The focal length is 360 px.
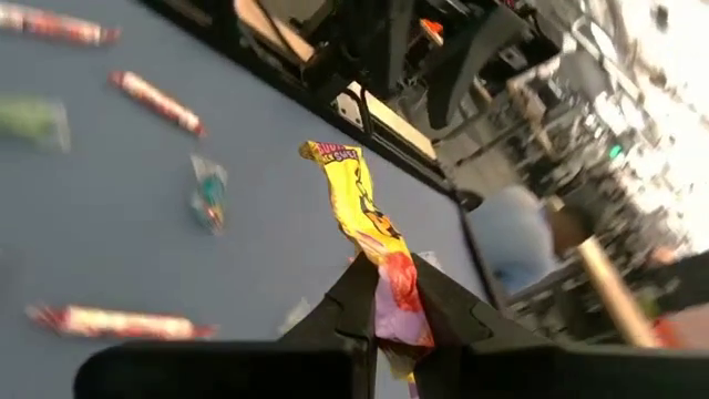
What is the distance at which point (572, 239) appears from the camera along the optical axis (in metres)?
1.494

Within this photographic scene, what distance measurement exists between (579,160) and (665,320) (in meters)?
2.142

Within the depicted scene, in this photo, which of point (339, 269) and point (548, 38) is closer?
point (548, 38)

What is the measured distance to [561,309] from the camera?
2.485m

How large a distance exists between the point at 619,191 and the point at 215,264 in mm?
4555

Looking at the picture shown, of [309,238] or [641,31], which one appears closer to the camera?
[309,238]

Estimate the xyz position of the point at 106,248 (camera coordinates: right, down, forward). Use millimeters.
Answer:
(-152, 29, 215)

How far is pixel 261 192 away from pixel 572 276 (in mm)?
2366

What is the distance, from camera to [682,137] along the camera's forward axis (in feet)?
11.915

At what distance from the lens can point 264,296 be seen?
0.920 feet

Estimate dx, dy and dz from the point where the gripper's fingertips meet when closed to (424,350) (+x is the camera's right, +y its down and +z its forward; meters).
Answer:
(0.004, 0.013, -0.033)

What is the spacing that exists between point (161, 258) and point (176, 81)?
0.179 metres

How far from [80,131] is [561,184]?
15.075 feet

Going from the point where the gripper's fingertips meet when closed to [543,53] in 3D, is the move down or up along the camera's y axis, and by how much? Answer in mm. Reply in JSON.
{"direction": "up", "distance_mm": 116}

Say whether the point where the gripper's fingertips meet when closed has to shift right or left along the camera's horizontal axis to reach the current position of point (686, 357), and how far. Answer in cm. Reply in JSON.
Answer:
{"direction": "right", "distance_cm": 2.2}

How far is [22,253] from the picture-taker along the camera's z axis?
0.608 feet

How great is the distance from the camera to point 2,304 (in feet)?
0.559

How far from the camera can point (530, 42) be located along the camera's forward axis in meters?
0.228

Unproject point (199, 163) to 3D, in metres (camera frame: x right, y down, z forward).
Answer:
(-0.130, -0.031, 0.296)

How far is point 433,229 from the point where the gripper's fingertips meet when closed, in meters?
0.485

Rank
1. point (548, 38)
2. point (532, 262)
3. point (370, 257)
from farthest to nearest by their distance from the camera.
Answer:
point (532, 262) → point (548, 38) → point (370, 257)

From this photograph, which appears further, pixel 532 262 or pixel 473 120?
pixel 473 120

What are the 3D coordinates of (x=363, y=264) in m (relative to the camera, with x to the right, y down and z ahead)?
(0.002, 0.016, 0.092)

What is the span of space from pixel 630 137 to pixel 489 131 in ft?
4.886

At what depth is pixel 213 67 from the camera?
1.245 ft

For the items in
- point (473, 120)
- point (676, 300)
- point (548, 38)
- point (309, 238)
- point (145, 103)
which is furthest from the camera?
point (473, 120)

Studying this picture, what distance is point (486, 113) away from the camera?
3609 mm
